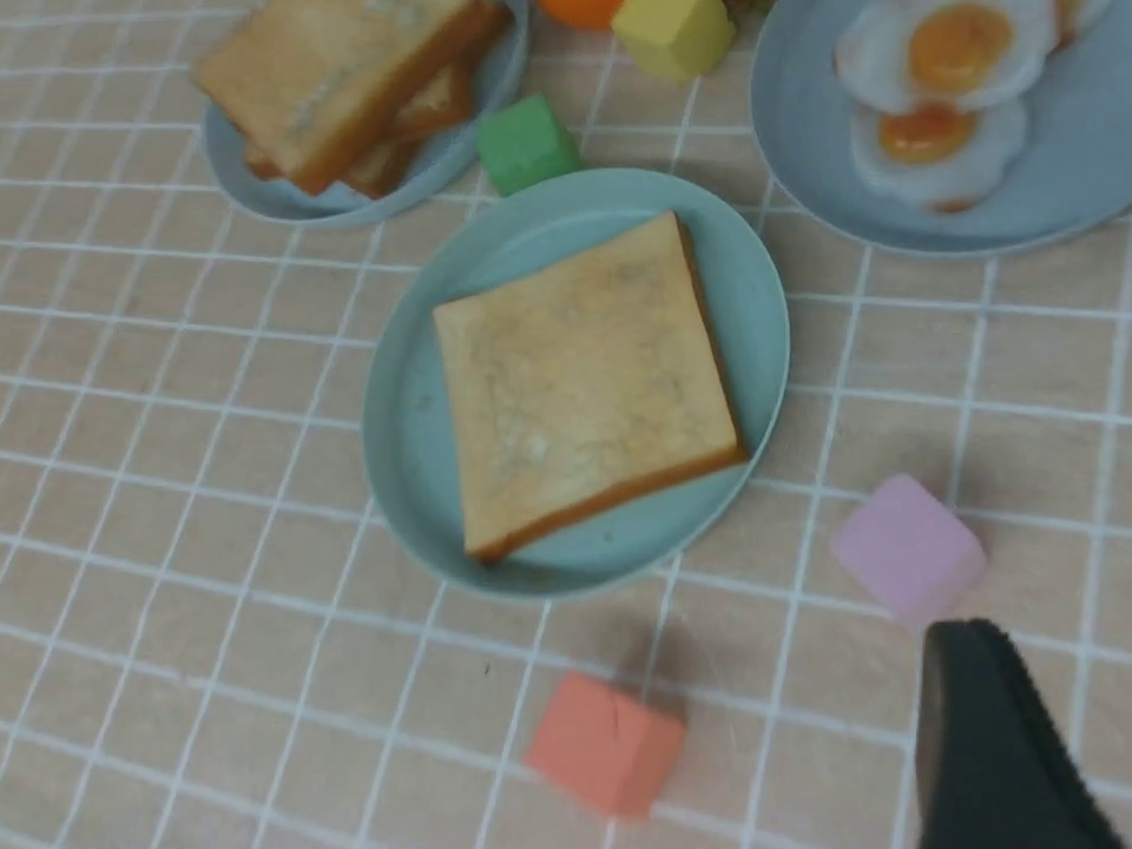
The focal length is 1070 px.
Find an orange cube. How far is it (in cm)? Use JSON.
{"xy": [605, 747], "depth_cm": 35.0}
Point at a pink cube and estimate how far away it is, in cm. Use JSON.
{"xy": [909, 550], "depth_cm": 34.1}
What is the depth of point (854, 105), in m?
0.446
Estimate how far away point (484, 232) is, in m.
0.472
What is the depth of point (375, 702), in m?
0.426
